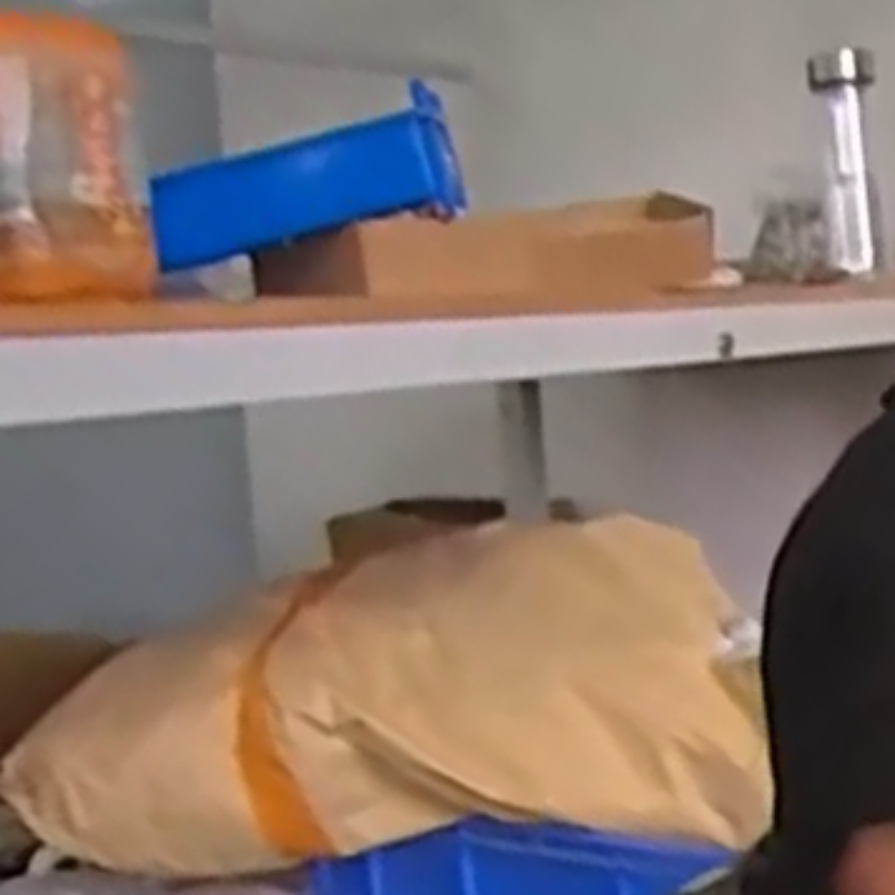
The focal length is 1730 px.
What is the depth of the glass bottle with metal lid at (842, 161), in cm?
158.1
